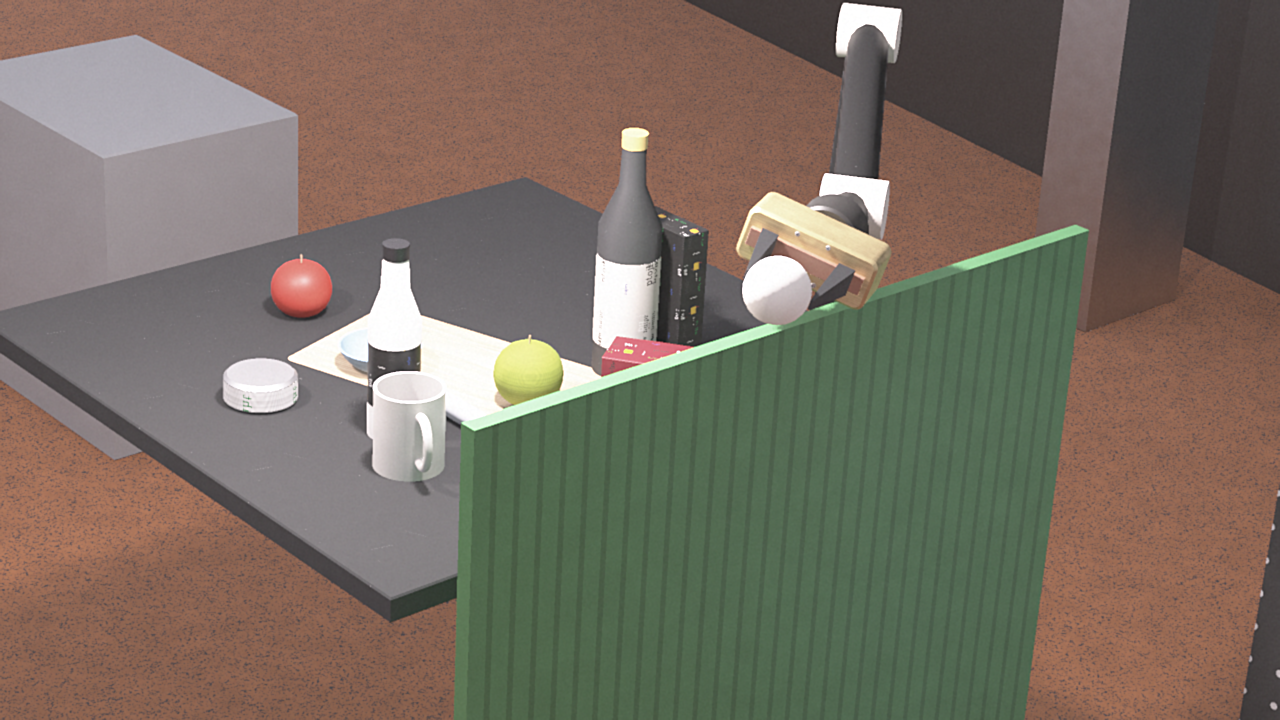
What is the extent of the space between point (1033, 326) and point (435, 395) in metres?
0.680

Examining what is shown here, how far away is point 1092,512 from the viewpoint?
187.81 inches

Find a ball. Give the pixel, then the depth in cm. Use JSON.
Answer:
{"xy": [777, 290], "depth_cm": 253.6}

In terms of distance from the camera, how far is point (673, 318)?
3.170 m

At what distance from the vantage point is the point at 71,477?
4.691 meters

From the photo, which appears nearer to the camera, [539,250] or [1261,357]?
[539,250]

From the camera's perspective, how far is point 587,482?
2587 mm

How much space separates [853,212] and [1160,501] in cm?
227.4

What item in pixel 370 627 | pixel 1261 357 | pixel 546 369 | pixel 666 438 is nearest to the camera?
pixel 666 438

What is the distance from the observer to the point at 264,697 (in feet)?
13.349

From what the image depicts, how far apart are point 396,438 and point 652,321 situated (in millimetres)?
409

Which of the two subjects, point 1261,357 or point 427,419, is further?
point 1261,357

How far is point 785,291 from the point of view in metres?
2.537

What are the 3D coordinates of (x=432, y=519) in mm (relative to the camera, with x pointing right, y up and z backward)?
(-221, -170, -2818)

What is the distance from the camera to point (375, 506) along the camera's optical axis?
2838mm

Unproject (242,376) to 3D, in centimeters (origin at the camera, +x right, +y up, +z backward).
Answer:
(-45.6, -1.9, -303.3)

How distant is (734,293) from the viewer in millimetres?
3415

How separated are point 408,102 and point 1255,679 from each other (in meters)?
3.189

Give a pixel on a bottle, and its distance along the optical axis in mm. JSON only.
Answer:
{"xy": [627, 255], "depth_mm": 3087}
